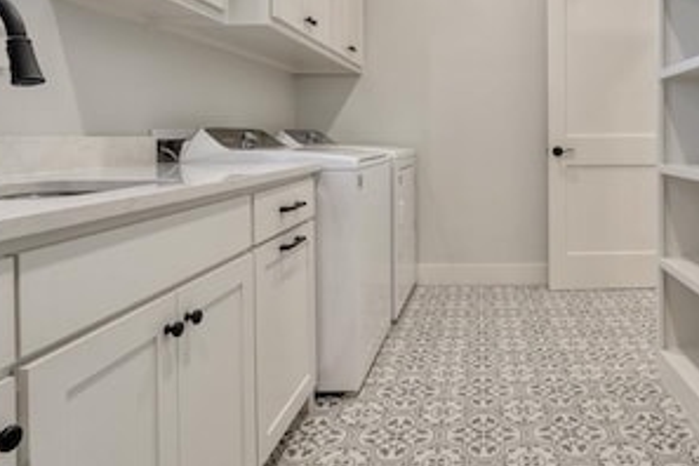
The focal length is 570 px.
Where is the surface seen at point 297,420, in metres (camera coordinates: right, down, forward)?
(-0.12, 0.57, 2.01)

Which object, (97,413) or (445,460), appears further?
(445,460)

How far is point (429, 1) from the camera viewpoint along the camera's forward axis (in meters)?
3.32

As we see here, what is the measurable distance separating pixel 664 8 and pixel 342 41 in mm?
1687

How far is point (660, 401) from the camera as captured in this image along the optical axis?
1863mm

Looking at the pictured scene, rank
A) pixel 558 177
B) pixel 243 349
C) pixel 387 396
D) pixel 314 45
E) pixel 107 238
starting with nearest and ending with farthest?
pixel 107 238
pixel 243 349
pixel 387 396
pixel 314 45
pixel 558 177

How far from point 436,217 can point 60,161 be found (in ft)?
7.18

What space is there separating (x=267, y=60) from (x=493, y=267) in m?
1.76

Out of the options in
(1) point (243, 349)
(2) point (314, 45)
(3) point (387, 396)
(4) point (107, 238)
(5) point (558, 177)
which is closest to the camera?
(4) point (107, 238)

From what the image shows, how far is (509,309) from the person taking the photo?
9.76 ft

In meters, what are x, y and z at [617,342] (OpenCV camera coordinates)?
(1.19, 0.48, 2.41)

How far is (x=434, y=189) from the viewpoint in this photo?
138 inches

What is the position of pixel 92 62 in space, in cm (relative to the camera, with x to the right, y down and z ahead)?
(-73, -53, 189)

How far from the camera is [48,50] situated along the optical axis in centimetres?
175

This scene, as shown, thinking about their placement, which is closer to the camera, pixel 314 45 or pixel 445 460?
pixel 445 460

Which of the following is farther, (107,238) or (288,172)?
(288,172)

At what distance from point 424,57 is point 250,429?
2.48 metres

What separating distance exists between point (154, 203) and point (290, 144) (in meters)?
1.79

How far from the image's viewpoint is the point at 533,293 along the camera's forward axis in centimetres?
324

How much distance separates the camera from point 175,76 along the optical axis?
228cm

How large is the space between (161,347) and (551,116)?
2585 millimetres

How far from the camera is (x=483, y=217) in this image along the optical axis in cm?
345

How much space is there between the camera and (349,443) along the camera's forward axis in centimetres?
186
